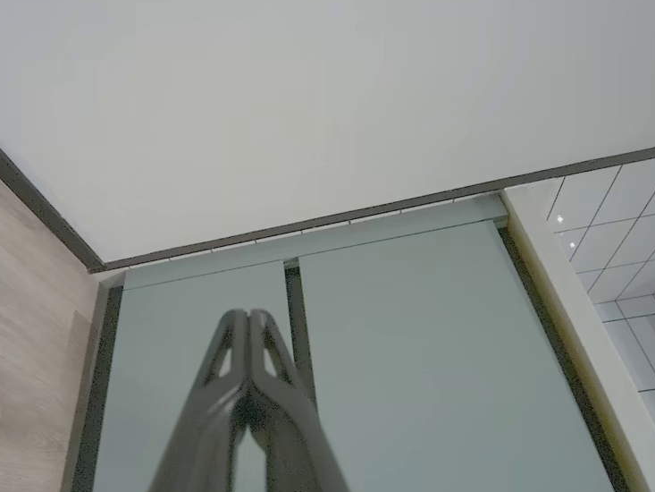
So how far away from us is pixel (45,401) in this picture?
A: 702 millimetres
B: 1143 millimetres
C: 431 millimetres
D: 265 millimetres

A

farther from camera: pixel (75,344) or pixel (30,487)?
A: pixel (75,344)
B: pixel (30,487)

A

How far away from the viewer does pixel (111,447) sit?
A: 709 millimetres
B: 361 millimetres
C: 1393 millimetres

A

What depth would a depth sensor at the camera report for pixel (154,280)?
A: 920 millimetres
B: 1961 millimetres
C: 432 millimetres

A

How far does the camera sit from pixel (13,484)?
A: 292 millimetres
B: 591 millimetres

B

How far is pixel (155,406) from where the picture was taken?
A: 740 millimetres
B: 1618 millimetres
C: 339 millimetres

A

